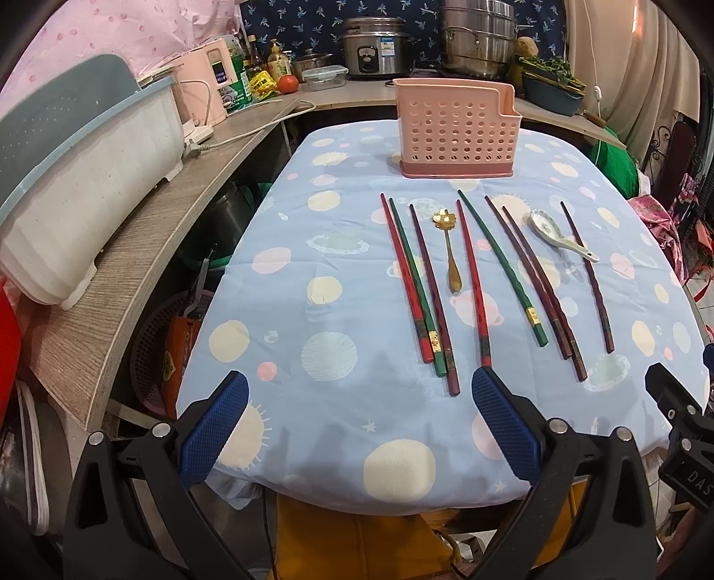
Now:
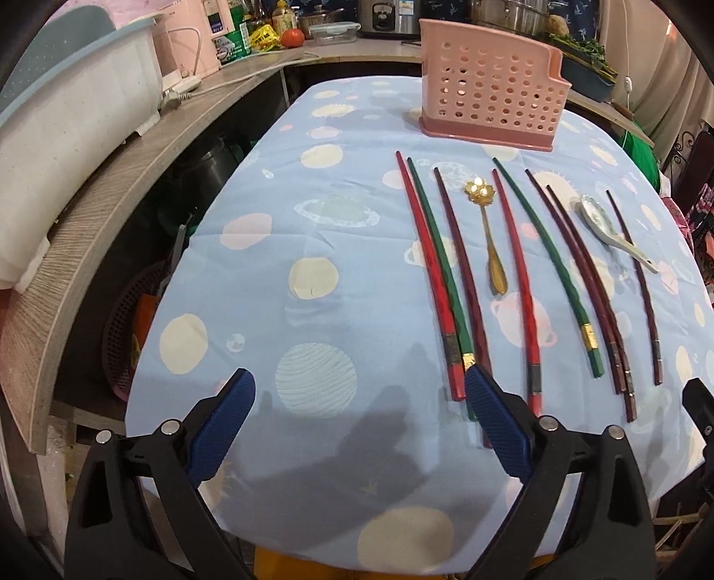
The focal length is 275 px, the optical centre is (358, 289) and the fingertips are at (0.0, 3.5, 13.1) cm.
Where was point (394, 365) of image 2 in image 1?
[382, 341]
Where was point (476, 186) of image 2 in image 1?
[440, 216]
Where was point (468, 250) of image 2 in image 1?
[433, 264]
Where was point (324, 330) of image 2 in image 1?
[333, 323]
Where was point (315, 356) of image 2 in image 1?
[328, 340]
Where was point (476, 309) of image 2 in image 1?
[438, 302]
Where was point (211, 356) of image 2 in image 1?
[253, 347]
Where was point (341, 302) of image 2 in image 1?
[344, 304]
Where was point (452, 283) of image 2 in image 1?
[421, 287]
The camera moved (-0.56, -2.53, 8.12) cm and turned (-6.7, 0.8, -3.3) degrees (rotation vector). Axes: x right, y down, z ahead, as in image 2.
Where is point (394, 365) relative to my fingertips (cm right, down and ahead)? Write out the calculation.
Same point in image 1: (382, 341)
Lens distortion: small
Corrected for the turn = (382, 341) rotated by (6.7, -0.8, 3.3) degrees = (376, 309)
Disparity in y = 309 - 365 = -56 px
Pixels from centre = 309 - 289 = 20 px
Depth = (focal length * move down - pixels from centre * move ahead) / disparity = (275 * (-2.53) - 20 * 8.12) / (-56) = (-695.75 - 162.4) / (-56) = -858.15 / (-56) = 15.3 cm
Right of the camera: about 2.1 cm
Down from the camera: about 4.4 cm
From the fingertips = (right, down, depth) - fingertips = (2.1, 4.4, 15.3) - (0.0, 3.5, 13.1) = (2.1, 0.9, 2.2) cm
Is that point where the fingertips would close? no
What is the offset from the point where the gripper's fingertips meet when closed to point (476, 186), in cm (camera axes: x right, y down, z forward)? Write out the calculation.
Same point in image 1: (440, 216)
Lens distortion: too large to triangulate
Depth: about 21.7 cm
Right of the camera: about 10.6 cm
Down from the camera: about -9.2 cm
From the fingertips = (right, down, depth) - fingertips = (10.6, -9.2, 21.7) - (0.0, 3.5, 13.1) = (10.6, -12.7, 8.6) cm
Is that point where the fingertips would close? no
